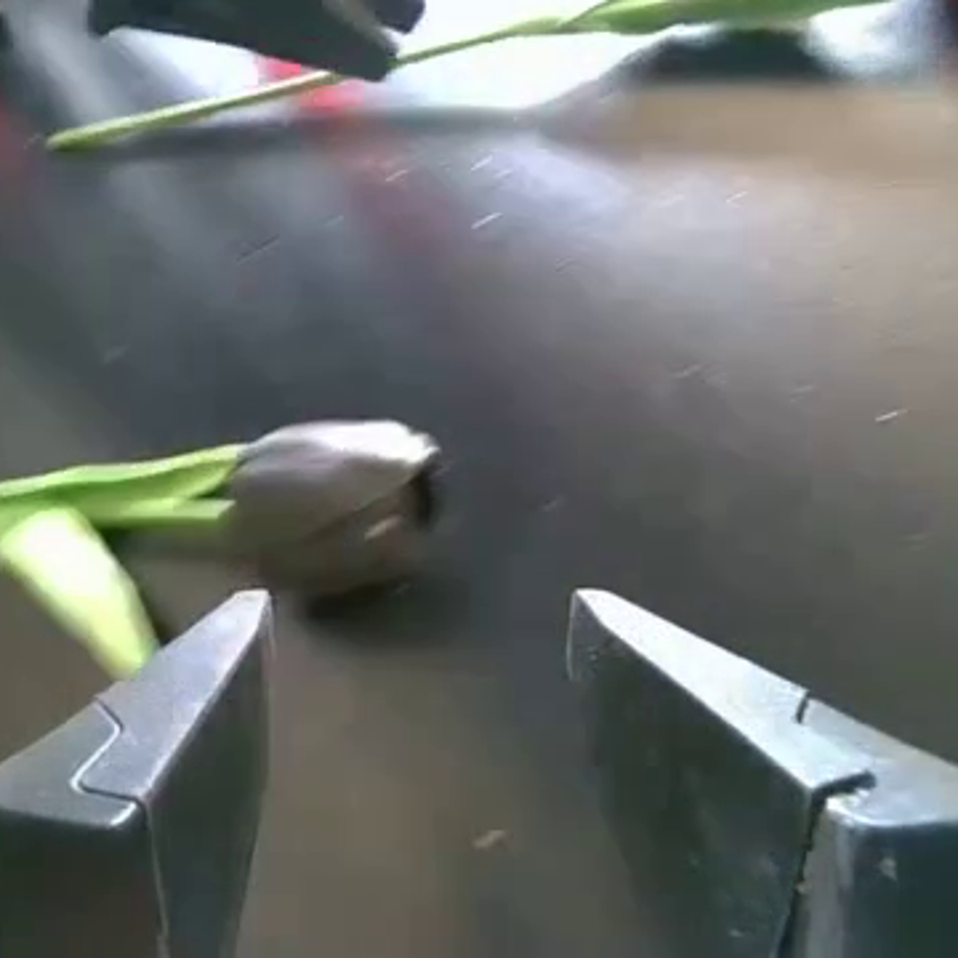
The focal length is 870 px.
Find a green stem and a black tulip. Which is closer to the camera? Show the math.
Green stem: at (81, 137), depth ≈ 34.0 cm
Black tulip: at (333, 504), depth ≈ 16.6 cm
Depths: 16.6 < 34.0
Closer: black tulip
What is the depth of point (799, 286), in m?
0.204
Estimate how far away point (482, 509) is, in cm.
19.6
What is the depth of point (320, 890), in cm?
16.2
